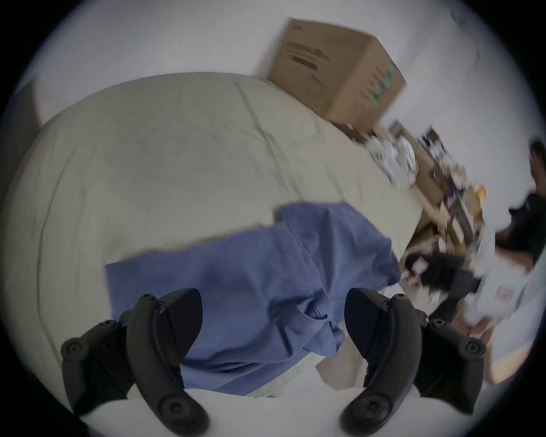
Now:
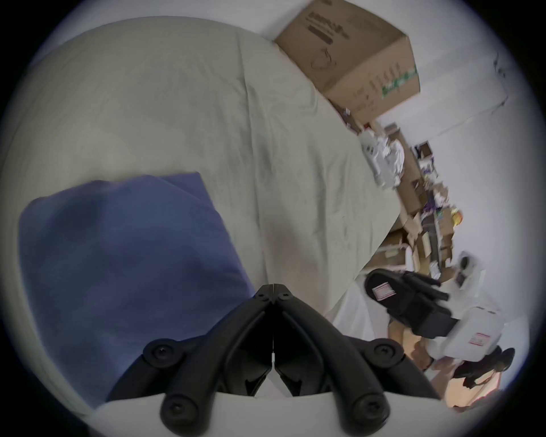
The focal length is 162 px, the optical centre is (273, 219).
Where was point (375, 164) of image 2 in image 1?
[387, 168]
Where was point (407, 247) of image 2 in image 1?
[439, 238]
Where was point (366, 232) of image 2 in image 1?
[393, 232]
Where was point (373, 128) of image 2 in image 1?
[377, 134]
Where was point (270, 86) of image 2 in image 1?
[281, 127]
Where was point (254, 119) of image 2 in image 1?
[280, 162]
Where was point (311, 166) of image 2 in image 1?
[333, 188]
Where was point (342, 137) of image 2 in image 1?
[352, 154]
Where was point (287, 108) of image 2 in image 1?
[300, 143]
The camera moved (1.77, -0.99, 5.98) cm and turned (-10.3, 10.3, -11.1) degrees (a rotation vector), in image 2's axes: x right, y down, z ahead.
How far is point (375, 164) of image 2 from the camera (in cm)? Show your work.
Same point in image 1: (387, 168)
Lens distortion: too large to triangulate
Estimated depth ≈ 55.8 cm
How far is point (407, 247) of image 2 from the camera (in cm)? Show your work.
Same point in image 1: (439, 238)
Lens distortion: too large to triangulate
Estimated depth ≈ 89.0 cm
